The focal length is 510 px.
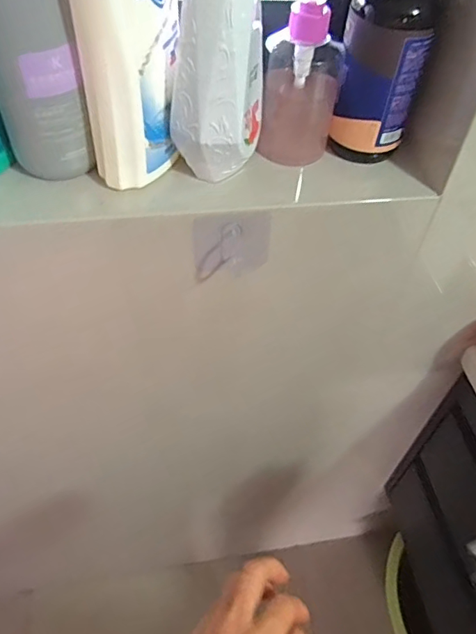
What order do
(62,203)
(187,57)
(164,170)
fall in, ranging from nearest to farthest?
(187,57), (164,170), (62,203)

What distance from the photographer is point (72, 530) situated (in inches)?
49.64

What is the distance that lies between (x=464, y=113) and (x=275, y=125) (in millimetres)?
151

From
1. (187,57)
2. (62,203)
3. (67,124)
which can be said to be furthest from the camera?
(62,203)

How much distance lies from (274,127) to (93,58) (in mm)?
163

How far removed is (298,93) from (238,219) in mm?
116

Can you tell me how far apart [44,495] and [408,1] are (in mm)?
1268

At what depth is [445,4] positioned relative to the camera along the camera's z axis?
375 millimetres

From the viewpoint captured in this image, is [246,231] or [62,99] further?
[246,231]

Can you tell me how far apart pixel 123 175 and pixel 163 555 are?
1082 mm

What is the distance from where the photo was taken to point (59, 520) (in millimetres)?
1260

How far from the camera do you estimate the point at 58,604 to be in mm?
1199

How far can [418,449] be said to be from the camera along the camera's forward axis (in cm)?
84.3

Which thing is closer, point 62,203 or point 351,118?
point 351,118

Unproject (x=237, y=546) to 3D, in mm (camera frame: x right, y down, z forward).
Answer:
(0, 527, 1226)

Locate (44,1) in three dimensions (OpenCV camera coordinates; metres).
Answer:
(-0.122, -0.199, 0.313)

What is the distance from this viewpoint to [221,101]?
360 millimetres

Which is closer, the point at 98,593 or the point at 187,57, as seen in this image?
the point at 187,57

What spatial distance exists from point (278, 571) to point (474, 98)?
397mm

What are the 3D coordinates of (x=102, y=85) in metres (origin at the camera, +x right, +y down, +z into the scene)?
(-0.094, -0.161, 0.348)

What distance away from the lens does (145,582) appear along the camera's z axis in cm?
123.5

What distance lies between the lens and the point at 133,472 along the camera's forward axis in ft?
4.308

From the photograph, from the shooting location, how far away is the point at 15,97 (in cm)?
35.8
